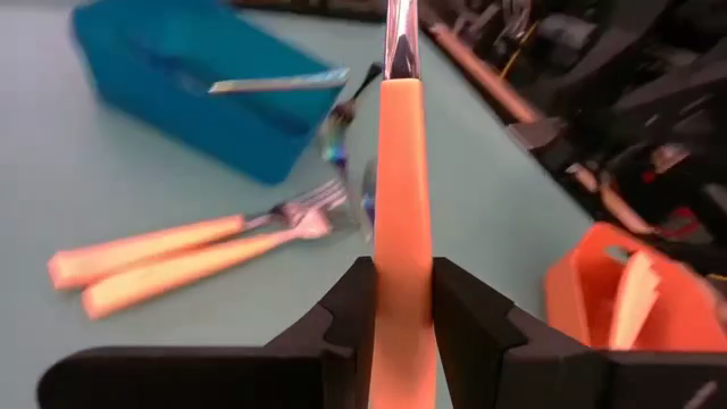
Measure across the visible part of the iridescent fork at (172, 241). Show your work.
Physical size: about 21.5 cm
Endpoints: (50, 274), (344, 197)
Size in pixels = sqrt((344 - 50)^2 + (274 - 197)^2) = 304 px
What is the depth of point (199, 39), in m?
0.355
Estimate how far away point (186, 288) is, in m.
0.236
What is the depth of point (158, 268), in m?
0.224
